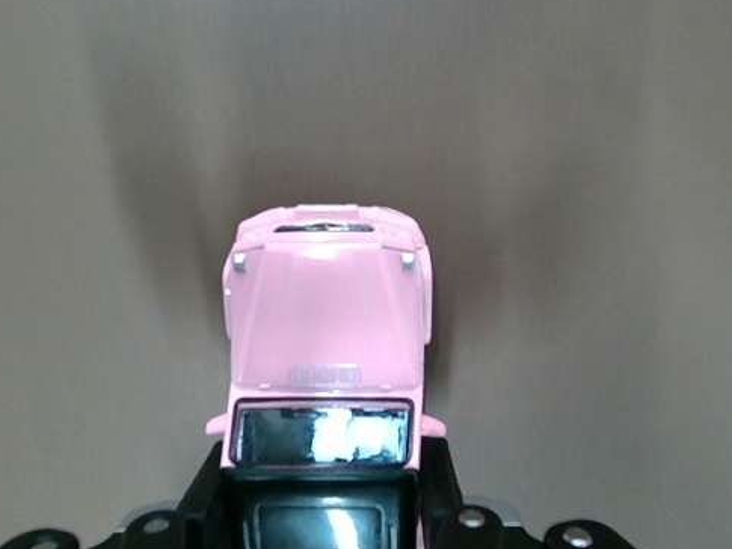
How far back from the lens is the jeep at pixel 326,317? 14.6cm
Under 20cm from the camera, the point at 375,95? yep
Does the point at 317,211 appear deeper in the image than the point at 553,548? yep
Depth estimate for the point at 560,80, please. 14.5cm
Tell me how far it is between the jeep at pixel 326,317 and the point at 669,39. 11.0cm
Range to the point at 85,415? 17.2cm
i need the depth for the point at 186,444 17.7cm
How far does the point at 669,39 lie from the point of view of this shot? 14.2cm
